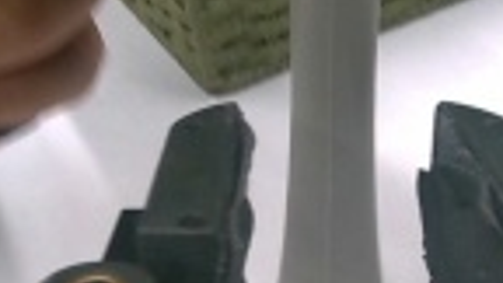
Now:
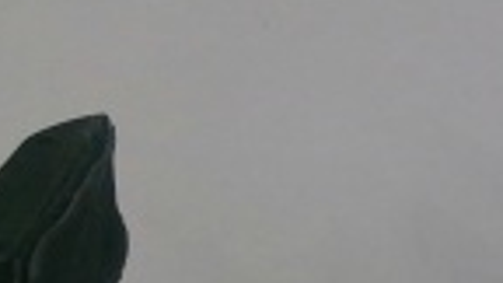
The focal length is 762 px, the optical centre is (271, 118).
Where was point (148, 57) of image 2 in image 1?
[423, 276]
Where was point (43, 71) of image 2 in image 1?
hidden
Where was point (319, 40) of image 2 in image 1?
out of view
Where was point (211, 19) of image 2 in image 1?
hidden
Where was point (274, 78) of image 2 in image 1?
out of view
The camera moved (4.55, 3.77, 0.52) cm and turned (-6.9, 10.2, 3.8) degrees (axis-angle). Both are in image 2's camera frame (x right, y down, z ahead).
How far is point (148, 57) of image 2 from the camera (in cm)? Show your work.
Same point in image 1: (423, 276)
Lens distortion: small
Corrected for the turn = (423, 276) rotated by (6.9, -10.2, -3.8) degrees = (291, 174)
Parallax in x = 291 − 148 = 143 px
Pixels from centre = 291 − 271 = 20 px
Depth = (focal length × move right − pixels from centre × move ahead) ÷ parallax = (762 × 4.55 − 20 × 0.52) ÷ 143 = (3467.1 − 10.4) ÷ 143 = 3456.7 ÷ 143 = 24.2 cm
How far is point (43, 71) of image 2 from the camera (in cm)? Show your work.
Same point in image 1: hidden, so can't triangulate
Estimated depth ≈ 24.1 cm
